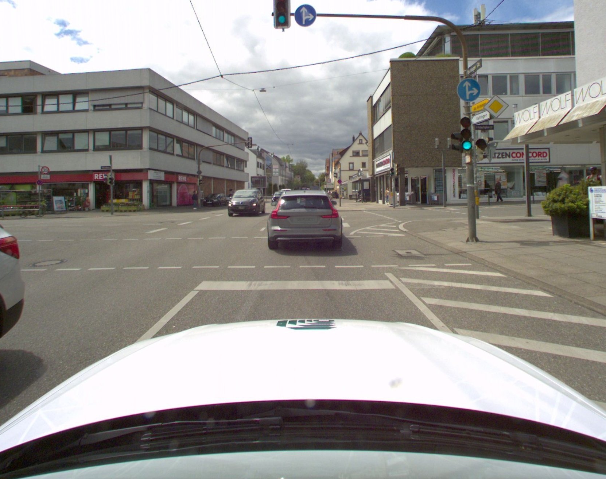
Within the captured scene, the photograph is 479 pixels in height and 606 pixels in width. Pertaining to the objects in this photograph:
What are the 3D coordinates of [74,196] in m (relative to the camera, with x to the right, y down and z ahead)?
(-23.67, -4.48, 36.18)

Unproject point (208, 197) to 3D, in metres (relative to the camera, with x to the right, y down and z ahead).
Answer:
(-10.20, -4.49, 37.70)

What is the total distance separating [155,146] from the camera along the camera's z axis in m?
35.1

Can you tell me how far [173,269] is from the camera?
693 cm

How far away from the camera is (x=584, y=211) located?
8.19 m

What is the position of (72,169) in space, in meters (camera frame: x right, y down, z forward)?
(-20.57, -6.18, 30.83)

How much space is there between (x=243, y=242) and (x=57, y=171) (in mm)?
29709

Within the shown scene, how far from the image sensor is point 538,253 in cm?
718

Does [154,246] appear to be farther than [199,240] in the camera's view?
No

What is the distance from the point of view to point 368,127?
119 ft

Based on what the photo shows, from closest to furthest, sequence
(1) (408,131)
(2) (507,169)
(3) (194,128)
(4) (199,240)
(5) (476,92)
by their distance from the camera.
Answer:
(5) (476,92) → (4) (199,240) → (1) (408,131) → (2) (507,169) → (3) (194,128)

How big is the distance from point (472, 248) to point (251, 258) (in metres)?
5.01

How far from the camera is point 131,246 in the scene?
33.1ft

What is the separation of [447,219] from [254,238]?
800 centimetres

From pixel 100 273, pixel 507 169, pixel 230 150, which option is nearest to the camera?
pixel 100 273

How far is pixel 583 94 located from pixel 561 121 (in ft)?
2.27

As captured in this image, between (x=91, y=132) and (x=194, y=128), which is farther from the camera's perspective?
(x=194, y=128)

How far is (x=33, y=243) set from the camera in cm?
345

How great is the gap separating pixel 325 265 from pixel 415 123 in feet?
70.5

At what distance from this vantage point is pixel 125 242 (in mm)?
10903

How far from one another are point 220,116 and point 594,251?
4657 centimetres

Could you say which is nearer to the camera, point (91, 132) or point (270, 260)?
point (270, 260)

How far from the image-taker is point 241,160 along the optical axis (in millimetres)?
59748
